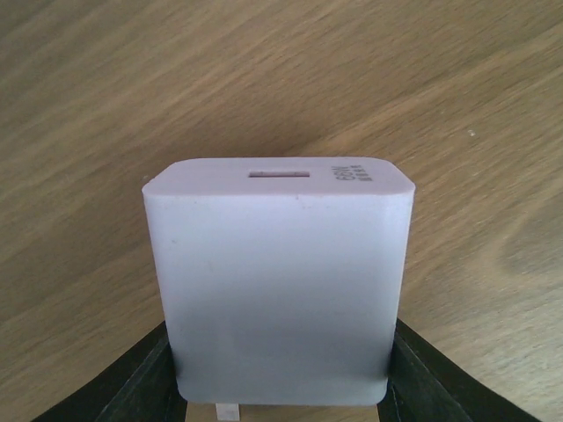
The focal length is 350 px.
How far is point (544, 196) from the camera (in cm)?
9.6
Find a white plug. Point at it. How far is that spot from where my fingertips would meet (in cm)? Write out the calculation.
Where the fingertips would meet: pixel (282, 338), depth: about 9.5 cm
White plug: pixel (278, 252), depth: about 6.5 cm
Forward = object depth - fingertip depth = 6.5 - 9.5 = -3.0 cm
Right of the fingertips: about -0.1 cm
Down from the fingertips: about -2.7 cm
Total distance = sqrt(forward^2 + right^2 + down^2) = sqrt((-3.0)^2 + (-0.1)^2 + (-2.7)^2) = 4.0 cm
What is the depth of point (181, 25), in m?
0.10
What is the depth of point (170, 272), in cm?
6.8
